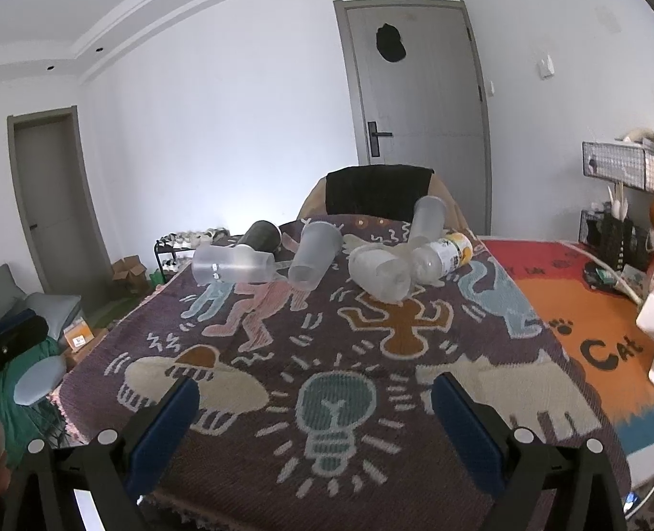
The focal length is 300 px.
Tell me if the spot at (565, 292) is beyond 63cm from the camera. nope
